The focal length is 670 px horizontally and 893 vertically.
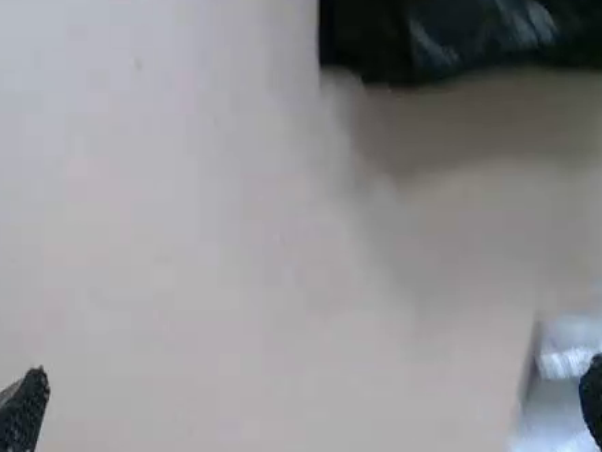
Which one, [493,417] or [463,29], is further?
[493,417]

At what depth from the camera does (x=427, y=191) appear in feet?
2.00

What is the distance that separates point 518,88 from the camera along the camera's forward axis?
60.9 cm

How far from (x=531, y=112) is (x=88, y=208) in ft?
1.29

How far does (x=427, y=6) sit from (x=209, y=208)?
21.4cm

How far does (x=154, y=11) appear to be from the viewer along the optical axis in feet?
1.78

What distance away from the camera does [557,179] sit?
2.065ft

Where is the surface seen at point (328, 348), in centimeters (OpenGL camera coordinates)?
(2.4, -8.6, -61.5)

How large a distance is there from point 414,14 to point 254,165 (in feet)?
0.53

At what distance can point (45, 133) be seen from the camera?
0.54 meters

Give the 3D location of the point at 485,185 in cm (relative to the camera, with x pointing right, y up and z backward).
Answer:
(16.5, 2.6, -61.8)

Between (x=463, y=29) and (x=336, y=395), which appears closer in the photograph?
(x=463, y=29)

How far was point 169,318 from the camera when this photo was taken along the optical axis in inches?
22.96

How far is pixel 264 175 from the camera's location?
57.9cm

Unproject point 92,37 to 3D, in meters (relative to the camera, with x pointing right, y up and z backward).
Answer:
(-0.168, 0.112, -0.537)

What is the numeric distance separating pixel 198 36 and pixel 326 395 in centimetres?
26.8

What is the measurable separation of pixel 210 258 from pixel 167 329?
2.45 inches

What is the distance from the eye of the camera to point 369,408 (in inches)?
24.89

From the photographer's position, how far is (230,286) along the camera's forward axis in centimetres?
58.9

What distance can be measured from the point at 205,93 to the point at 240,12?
56mm
